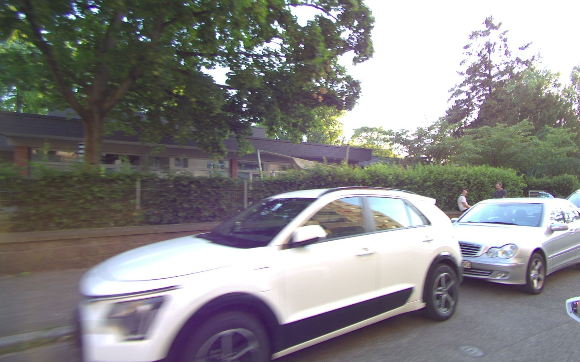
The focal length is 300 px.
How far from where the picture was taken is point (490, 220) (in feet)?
17.8

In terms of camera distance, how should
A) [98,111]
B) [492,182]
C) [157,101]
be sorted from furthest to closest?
[492,182] → [157,101] → [98,111]

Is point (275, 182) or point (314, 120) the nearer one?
point (275, 182)

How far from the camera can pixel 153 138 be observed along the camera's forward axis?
29.9ft

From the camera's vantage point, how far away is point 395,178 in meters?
10.8

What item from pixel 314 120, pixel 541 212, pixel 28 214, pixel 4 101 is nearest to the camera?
pixel 541 212

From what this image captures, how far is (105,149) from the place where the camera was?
12.3 m

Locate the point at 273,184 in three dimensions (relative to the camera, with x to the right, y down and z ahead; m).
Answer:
(-0.53, 0.04, 8.37)

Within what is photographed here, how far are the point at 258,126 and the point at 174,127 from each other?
47.6 feet

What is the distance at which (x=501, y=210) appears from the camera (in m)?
5.94

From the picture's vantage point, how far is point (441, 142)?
15.6 metres

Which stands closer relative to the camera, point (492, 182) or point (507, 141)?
point (492, 182)

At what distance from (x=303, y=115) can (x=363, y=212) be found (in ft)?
24.8

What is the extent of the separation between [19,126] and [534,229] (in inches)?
572

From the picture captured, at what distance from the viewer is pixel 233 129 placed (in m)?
10.2

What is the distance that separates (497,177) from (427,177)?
16.6 feet

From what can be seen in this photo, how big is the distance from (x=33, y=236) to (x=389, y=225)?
587 cm

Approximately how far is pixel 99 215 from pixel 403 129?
16.1 m

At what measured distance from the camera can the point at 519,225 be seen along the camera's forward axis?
16.5 feet

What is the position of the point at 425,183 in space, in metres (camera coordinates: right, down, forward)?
(5.19, 0.03, 11.61)

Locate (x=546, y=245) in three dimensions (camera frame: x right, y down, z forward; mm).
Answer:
(4236, 1005, 4963)

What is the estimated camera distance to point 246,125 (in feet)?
33.5

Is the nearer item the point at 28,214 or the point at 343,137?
the point at 28,214
